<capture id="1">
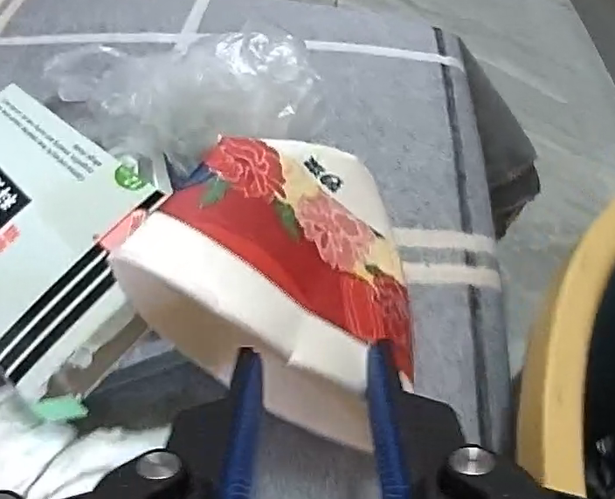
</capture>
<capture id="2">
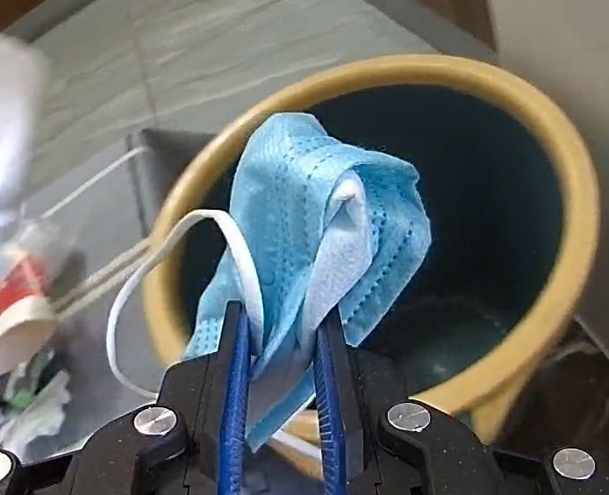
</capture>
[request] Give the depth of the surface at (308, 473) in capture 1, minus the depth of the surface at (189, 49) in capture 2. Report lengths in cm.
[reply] -90.9
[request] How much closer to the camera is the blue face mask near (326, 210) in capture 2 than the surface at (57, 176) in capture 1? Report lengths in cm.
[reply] 5.1
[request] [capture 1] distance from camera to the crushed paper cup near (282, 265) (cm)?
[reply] 13.5
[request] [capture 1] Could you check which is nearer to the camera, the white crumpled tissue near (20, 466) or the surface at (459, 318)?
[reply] white crumpled tissue near (20, 466)
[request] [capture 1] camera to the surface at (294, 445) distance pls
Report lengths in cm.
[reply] 15.1
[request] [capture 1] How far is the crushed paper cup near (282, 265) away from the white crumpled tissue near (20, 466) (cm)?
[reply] 8.9
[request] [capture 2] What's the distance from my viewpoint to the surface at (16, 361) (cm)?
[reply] 30.5
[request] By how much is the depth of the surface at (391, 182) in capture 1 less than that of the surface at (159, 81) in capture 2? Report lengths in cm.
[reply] 81.2
